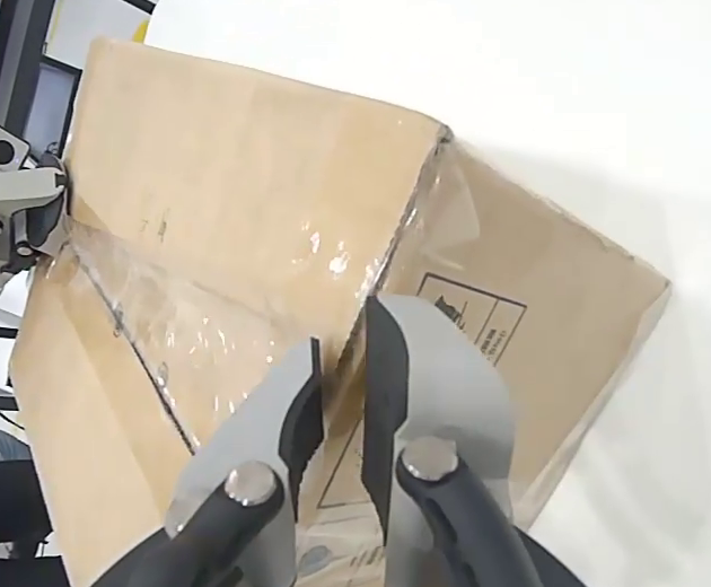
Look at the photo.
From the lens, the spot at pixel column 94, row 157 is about 0.294 m away.
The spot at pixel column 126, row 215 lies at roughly 0.245 m from the camera.
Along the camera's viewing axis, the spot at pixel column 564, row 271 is 0.171 m out.
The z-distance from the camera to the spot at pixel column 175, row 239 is 0.204 m.
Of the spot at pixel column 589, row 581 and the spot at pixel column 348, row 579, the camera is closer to the spot at pixel column 348, row 579.
